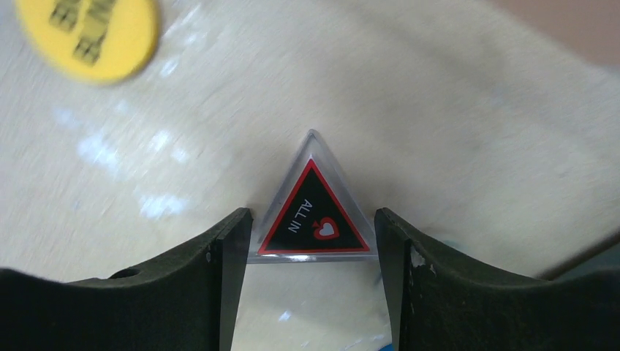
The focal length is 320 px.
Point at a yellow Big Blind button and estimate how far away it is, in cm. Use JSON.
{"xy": [96, 36], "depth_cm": 12.1}
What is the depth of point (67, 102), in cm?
13.4
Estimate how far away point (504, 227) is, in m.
0.158
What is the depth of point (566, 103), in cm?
13.8
